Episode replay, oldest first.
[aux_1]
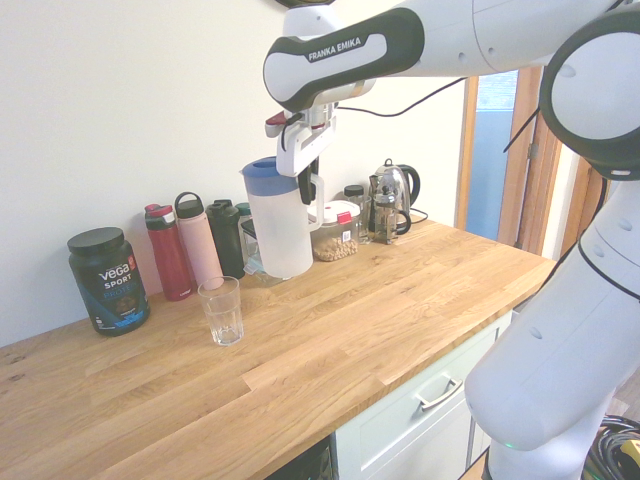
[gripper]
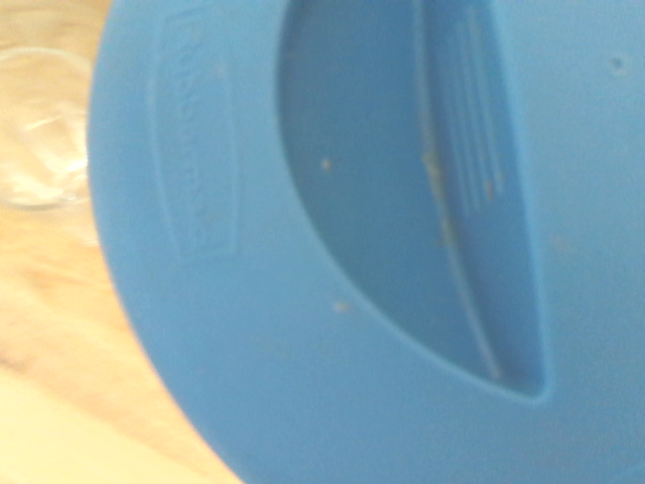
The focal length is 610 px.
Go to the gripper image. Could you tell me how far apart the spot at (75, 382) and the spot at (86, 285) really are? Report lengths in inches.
2.5
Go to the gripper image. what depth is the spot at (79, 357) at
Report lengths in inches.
16.1
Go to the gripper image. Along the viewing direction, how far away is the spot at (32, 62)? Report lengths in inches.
17.1
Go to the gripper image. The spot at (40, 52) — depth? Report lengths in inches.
17.1
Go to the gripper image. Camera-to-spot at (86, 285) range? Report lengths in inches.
16.4
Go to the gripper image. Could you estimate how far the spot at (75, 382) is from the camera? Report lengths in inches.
16.0
